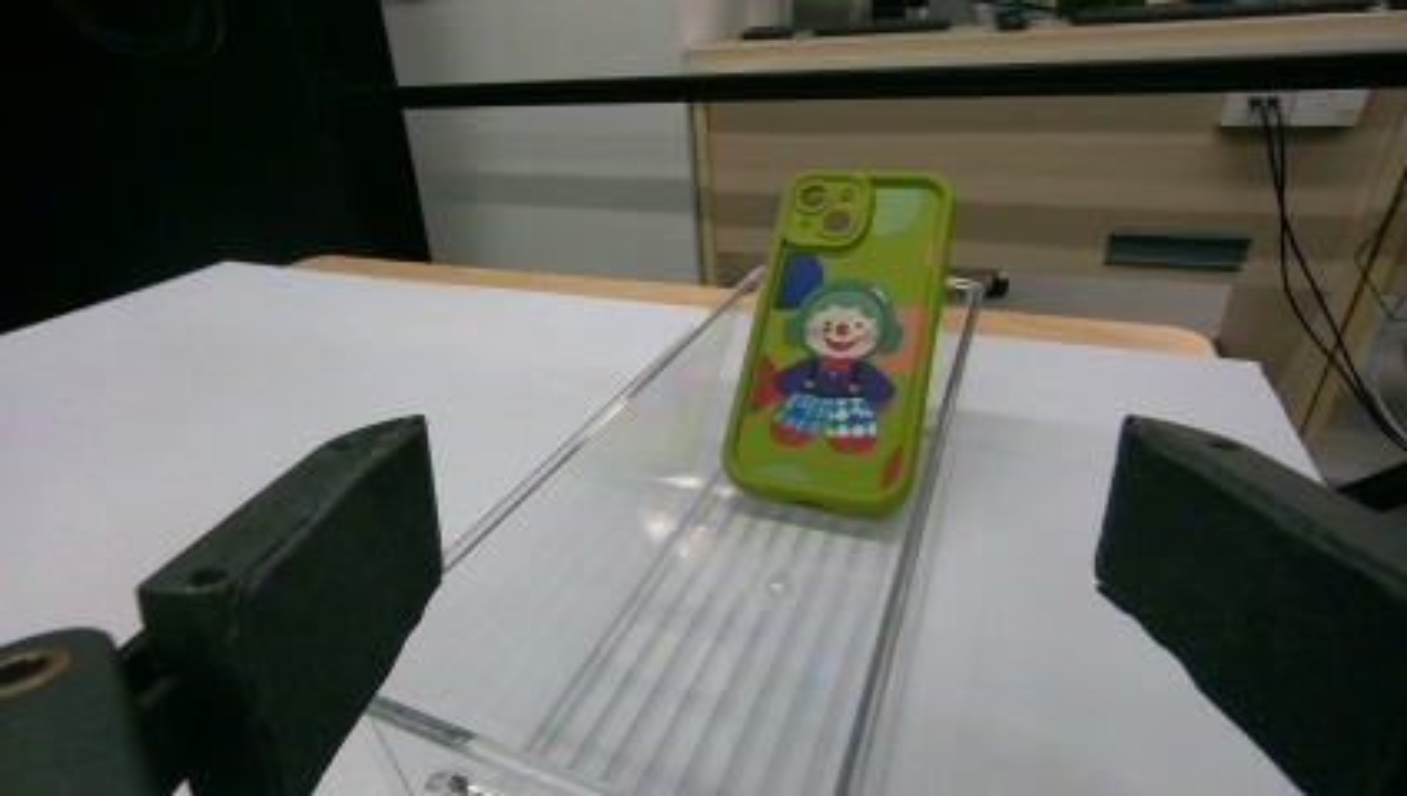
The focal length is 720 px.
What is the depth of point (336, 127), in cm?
149.6
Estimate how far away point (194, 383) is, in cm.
43.6
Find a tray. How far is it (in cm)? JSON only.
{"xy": [665, 664], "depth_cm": 22.2}
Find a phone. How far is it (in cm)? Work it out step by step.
Pixel: (837, 369)
Edge pixels: (754, 321), (933, 352)
Apparent span = √((933 − 754)² + (352 − 321)²) = 182 px
Physical span ≈ 7.5 cm
Distance = focal length × physical span ÷ apparent span = 720 × 7.5 ÷ 182 = 29.7 cm
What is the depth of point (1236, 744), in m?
0.187
